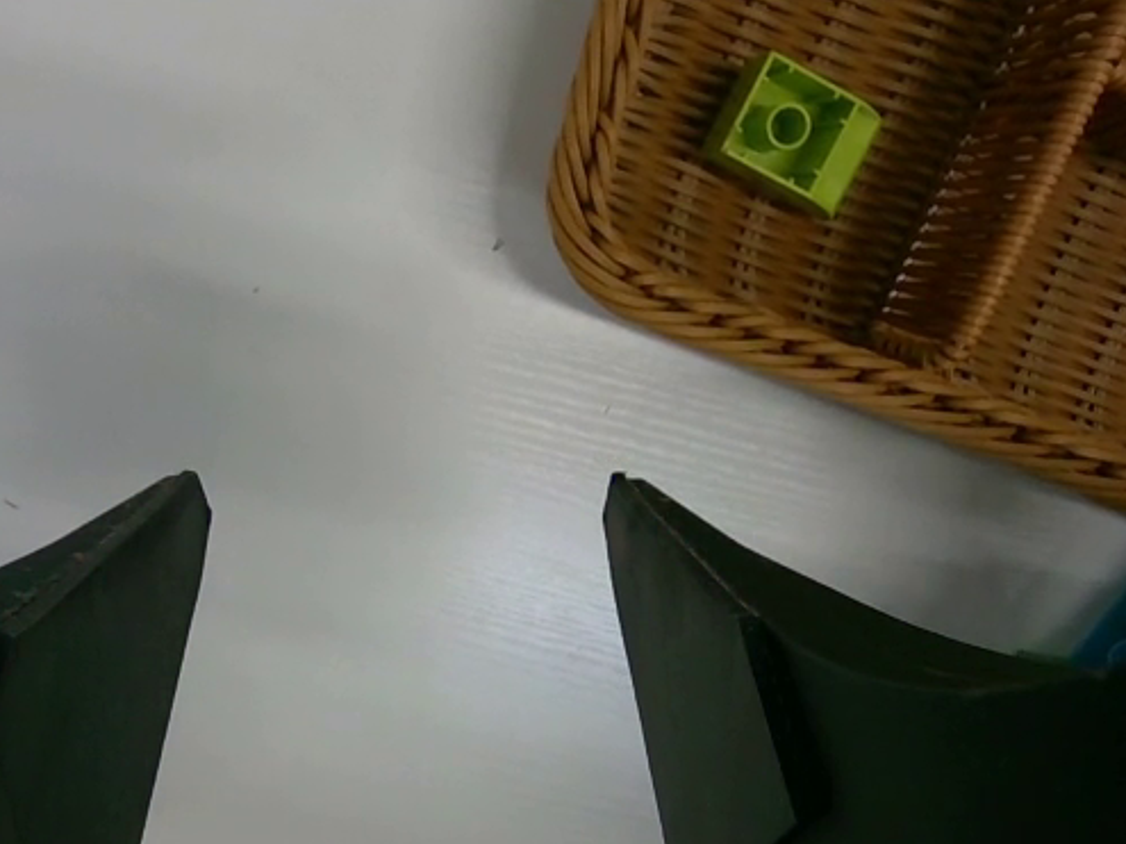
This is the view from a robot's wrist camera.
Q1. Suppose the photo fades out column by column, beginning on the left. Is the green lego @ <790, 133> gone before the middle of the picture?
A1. no

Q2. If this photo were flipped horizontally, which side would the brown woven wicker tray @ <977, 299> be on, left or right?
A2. left

